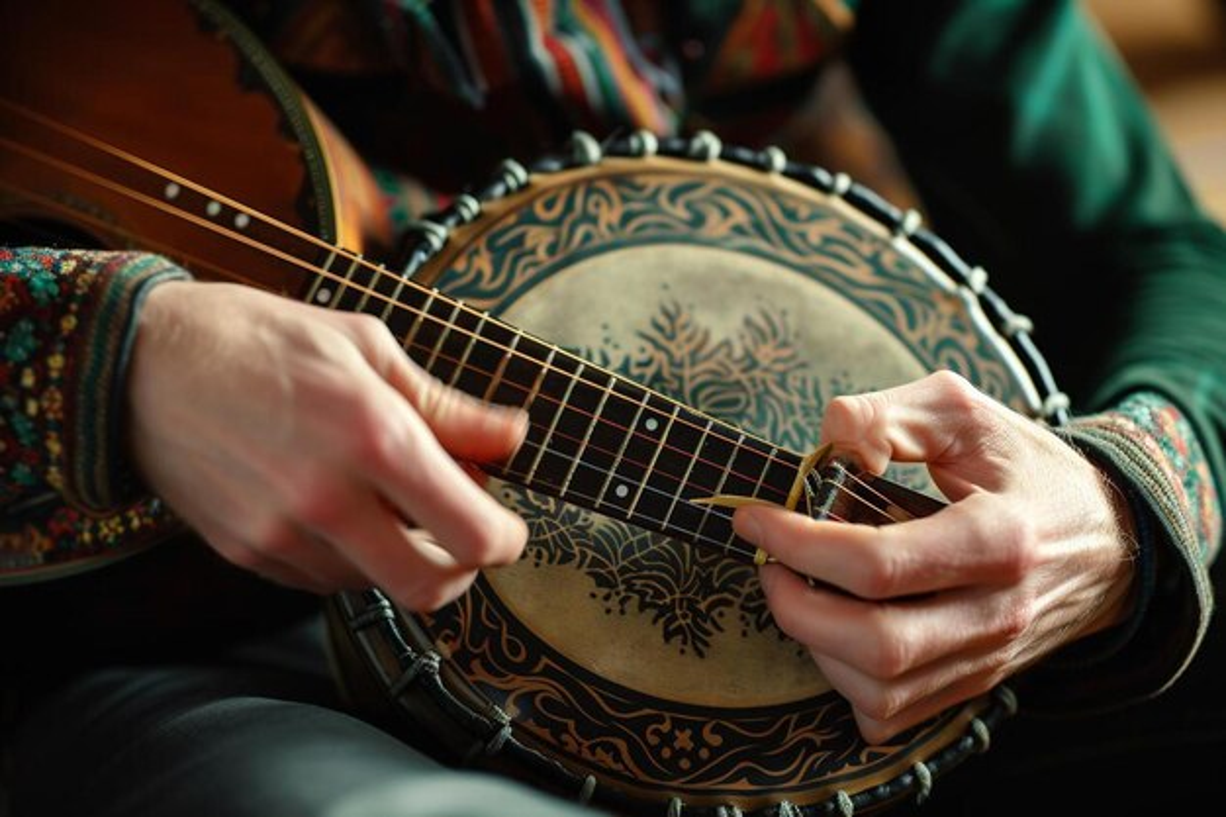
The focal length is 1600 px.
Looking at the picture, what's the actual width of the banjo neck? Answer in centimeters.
4.5 cm.
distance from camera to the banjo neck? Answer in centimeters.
52.1 cm.
